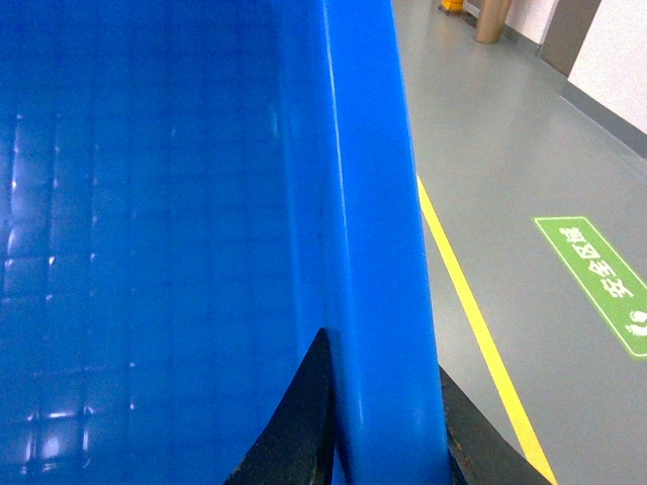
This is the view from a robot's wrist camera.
<question>Identify the one closer to the camera: the green floor sign at <607, 284> or the spot at <418, 208>.</question>
<answer>spot at <418, 208></answer>
<question>Identify the one closer to the camera: the spot at <143, 15> or the spot at <448, 428>.</question>
<answer>spot at <448, 428></answer>
<question>Tell me how far into the scene the spot at <238, 330> sits, measured from the camera. Use inches.</question>
<answer>8.2</answer>
<question>camera to the spot at <33, 217> distance pls
Use inches.</question>
<answer>8.5</answer>
<question>Give me the depth of the spot at <22, 165>. Use inches.</question>
<answer>8.8</answer>
<question>Could you tell me how far apart the spot at <22, 165> and the green floor sign at <607, 284> really are, in inches?</question>
<answer>75.1</answer>
